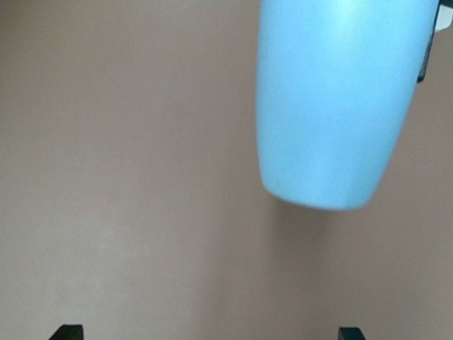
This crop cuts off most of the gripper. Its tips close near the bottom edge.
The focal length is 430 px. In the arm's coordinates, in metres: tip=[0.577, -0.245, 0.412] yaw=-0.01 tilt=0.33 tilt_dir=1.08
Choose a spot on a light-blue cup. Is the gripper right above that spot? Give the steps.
Light-blue cup: pixel (351, 0)
Where the gripper would land: (185, 281)
Offset right in the image ~ 0.050 m
Offset up in the image ~ 0.123 m
Image right, in the arm's axes = (cos(yaw), sin(yaw)) = (cos(-0.01), sin(-0.01)) = (1.000, -0.010)
Image up, in the arm's axes = (-sin(yaw), cos(yaw)) = (0.010, 1.000)
Move = offset right * image right + offset up * image up = 0.050 * (1.000, -0.010) + 0.123 * (0.010, 1.000) = (0.051, 0.122) m
Target = tip + move = (0.577, -0.245) + (0.051, 0.122) = (0.628, -0.123) m
Length of the move = sqrt(0.051**2 + 0.122**2) = 0.132 m
Lined up (within 0.02 m)? 0.132 >= 0.02, so no
